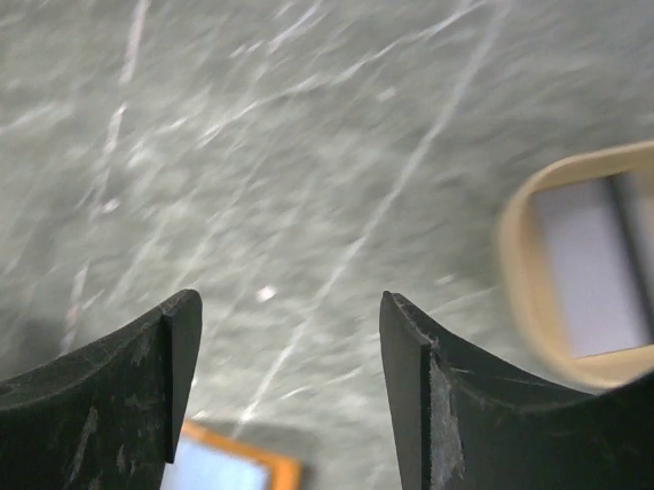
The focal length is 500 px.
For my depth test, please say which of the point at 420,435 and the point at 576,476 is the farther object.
point at 420,435
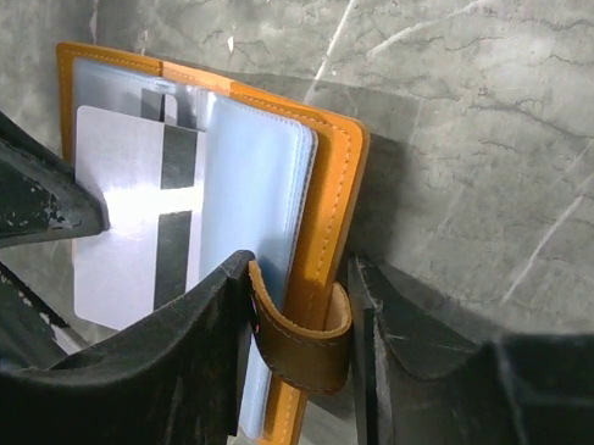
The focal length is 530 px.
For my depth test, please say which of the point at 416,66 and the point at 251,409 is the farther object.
point at 251,409
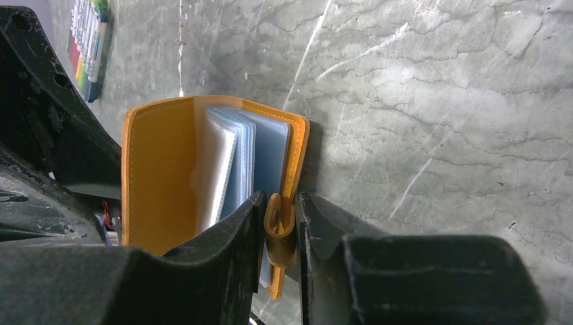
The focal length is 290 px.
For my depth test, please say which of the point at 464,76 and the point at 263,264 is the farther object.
point at 263,264
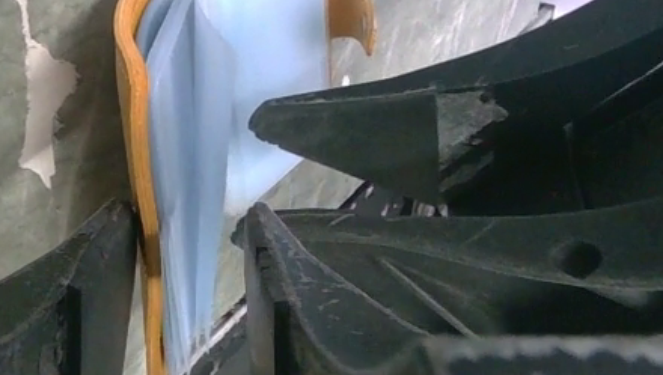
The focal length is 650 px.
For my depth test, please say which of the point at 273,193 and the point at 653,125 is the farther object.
point at 273,193
